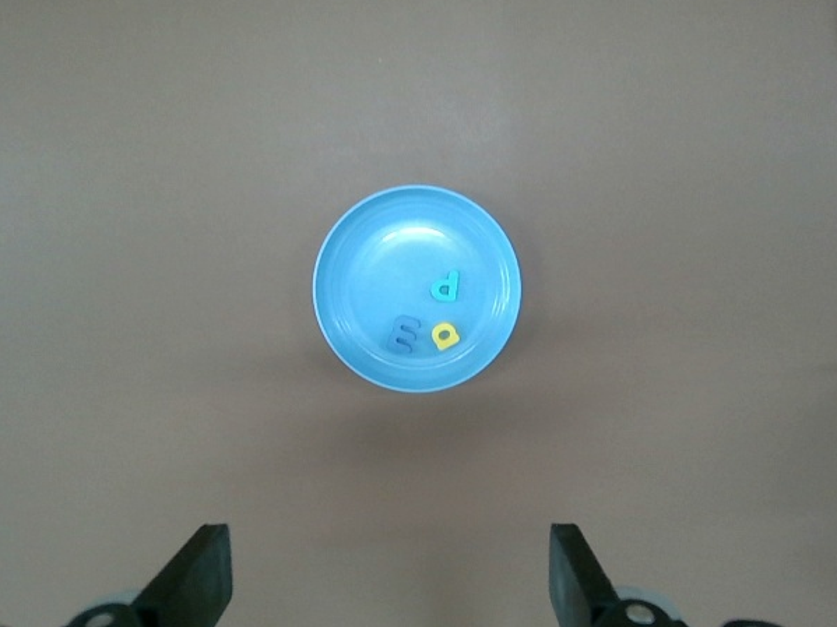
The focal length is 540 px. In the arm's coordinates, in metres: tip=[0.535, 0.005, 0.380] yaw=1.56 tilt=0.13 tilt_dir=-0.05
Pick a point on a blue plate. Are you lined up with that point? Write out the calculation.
Blue plate: pixel (417, 277)
Going straight down, the gripper lands at: (417, 309)
Offset right in the image ≈ 0.001 m
Offset up in the image ≈ 0.032 m
Image right, in the arm's axes = (cos(yaw), sin(yaw)) = (cos(1.56), sin(1.56)) = (0.011, 1.000)
Image up, in the arm's axes = (-sin(yaw), cos(yaw)) = (-1.000, 0.011)
Move = offset right × image right + offset up × image up = 0.001 × (0.011, 1.000) + 0.032 × (-1.000, 0.011) = (-0.032, 0.001) m
Target = tip + move = (0.535, 0.005) + (-0.032, 0.001) = (0.503, 0.006) m
Length of the move = √((-0.032)² + 0.001²) = 0.032 m
Lined up (within 0.02 m)? 0.032 ≥ 0.02, so no
